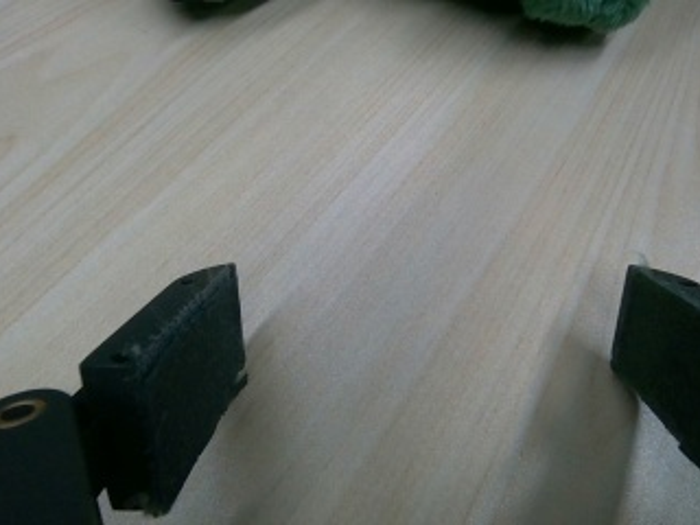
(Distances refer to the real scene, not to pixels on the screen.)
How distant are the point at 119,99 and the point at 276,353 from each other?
9.5 cm

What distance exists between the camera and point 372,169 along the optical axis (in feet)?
0.420

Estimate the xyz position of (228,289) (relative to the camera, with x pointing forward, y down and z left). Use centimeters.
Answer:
(8.6, 0.5, 2.1)

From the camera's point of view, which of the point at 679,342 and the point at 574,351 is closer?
the point at 679,342

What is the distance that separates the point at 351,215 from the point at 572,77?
0.272ft

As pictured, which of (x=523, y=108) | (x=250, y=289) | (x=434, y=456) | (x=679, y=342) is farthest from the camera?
(x=523, y=108)

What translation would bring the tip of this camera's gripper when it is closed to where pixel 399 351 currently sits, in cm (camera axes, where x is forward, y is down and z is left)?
(-0.8, 1.2, 0.8)

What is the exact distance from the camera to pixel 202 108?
0.143 metres

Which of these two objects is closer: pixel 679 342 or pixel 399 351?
pixel 679 342

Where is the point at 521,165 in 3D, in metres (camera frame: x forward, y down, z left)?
(0.125, -0.026, -0.047)

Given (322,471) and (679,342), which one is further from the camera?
(322,471)

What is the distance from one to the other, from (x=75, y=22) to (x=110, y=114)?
0.048 metres

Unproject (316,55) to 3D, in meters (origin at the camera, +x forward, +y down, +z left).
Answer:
(0.151, -0.065, 0.010)

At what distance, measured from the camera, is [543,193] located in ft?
0.396

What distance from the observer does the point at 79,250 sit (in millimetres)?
122

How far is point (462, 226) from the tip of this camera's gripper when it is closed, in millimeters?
20

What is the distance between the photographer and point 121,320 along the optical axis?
112mm

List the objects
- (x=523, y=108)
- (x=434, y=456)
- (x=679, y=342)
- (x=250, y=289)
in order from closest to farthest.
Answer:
(x=679, y=342), (x=434, y=456), (x=250, y=289), (x=523, y=108)

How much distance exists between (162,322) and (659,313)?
2.99 inches

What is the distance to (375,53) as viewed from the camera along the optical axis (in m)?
0.150

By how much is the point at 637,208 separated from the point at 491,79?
0.058 metres

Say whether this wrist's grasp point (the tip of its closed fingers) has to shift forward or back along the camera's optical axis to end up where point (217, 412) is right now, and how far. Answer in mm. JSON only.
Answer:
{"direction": "back", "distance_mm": 34}

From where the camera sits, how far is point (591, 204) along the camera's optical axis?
0.118 meters

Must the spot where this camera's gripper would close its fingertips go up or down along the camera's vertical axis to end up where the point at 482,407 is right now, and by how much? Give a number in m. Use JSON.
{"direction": "down", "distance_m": 0.023}

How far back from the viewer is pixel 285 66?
14.9 centimetres

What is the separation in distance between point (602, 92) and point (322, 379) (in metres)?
0.116

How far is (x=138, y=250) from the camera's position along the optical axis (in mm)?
121
